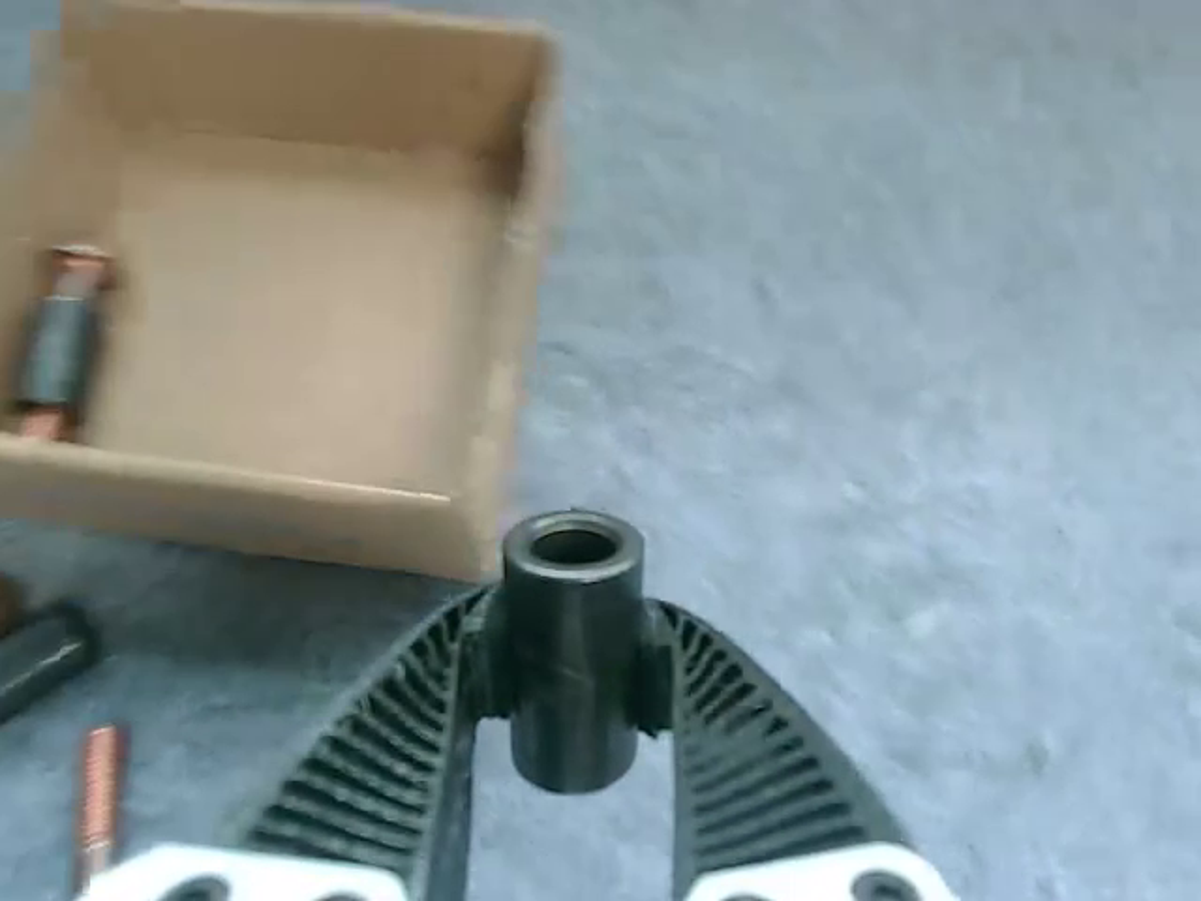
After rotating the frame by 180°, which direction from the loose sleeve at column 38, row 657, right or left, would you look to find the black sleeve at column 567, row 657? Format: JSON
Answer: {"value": "left"}
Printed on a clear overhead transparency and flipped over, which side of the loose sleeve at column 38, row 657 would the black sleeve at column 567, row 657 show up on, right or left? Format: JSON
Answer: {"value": "left"}
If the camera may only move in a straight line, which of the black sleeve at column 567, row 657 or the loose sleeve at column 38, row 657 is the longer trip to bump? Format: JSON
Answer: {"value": "the loose sleeve"}
